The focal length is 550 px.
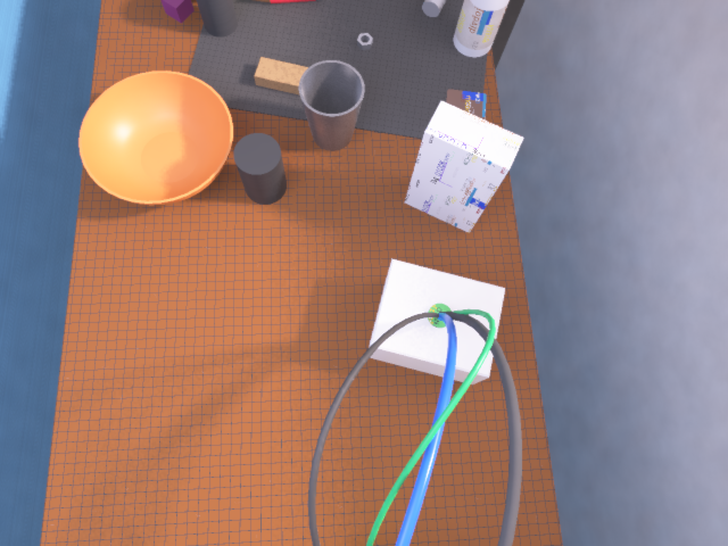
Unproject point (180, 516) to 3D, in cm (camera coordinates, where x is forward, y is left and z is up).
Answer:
(57.9, 19.4, -25.7)

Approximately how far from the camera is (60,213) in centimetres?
104.3

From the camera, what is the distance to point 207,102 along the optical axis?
2.259 feet

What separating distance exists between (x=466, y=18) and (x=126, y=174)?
1.569 ft

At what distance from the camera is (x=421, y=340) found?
1.872 ft

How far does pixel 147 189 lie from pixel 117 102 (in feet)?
0.370

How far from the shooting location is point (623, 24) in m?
0.933

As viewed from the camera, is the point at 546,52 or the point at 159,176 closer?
the point at 159,176

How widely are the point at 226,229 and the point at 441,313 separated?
291 mm

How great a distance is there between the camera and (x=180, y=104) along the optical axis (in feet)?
2.302

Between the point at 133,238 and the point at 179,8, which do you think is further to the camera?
the point at 179,8

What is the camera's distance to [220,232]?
676 mm

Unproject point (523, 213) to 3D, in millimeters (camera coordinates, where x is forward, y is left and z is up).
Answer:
(1442, -420, 157)

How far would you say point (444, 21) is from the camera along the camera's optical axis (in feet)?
2.578

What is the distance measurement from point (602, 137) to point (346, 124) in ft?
1.962

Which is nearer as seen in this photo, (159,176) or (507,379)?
(507,379)

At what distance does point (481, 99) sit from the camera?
0.748 meters
